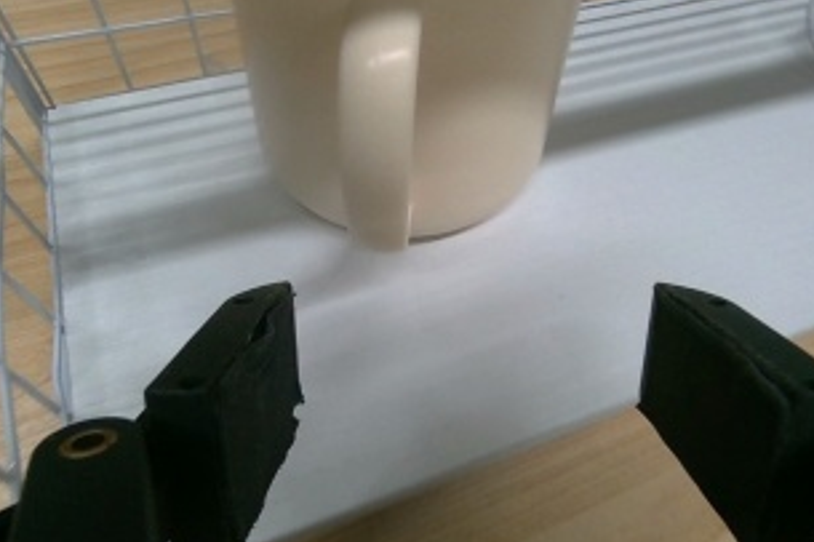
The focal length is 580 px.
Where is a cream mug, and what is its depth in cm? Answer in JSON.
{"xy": [404, 60], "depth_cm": 9.2}
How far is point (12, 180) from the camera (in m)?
0.192
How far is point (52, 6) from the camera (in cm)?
23.9
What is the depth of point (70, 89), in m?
0.216
